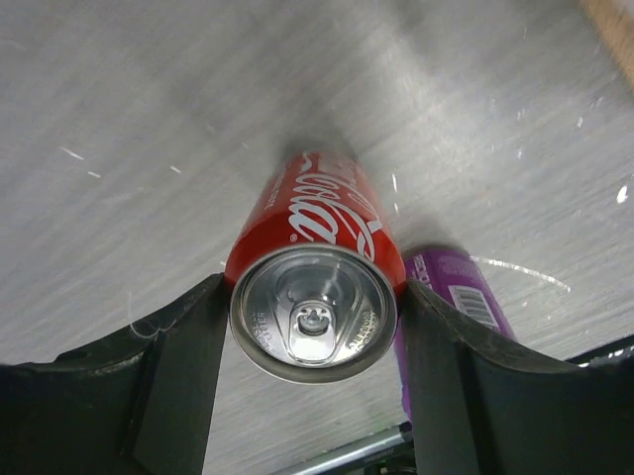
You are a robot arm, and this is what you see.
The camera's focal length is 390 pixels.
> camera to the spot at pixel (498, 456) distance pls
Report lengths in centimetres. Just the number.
6.9
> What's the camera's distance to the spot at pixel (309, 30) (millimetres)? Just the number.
204
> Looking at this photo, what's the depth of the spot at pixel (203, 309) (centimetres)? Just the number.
11.1
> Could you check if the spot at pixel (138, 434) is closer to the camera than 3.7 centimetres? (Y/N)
N
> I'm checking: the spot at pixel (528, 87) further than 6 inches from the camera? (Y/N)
Y
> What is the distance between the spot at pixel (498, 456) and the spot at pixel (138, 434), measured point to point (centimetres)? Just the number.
6.6
